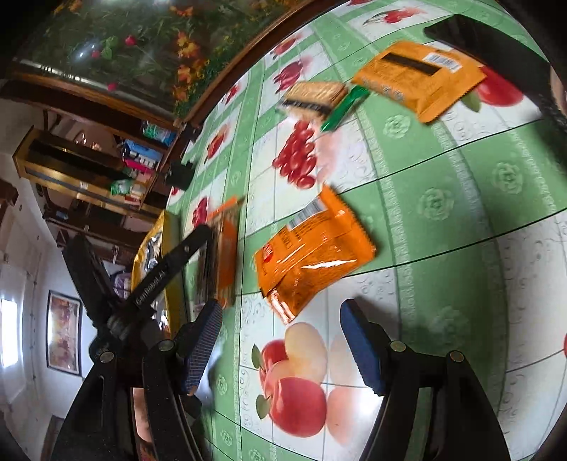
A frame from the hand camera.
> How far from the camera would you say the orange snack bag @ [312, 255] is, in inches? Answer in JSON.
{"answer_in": 5.1}
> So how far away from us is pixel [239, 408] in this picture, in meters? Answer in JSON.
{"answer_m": 0.163}
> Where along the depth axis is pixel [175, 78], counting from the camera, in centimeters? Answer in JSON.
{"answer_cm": 93.5}
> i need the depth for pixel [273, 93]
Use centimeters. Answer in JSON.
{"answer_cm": 28.5}
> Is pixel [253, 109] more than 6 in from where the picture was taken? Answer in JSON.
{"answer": true}
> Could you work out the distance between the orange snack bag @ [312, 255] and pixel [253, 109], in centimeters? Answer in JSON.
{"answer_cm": 31.4}
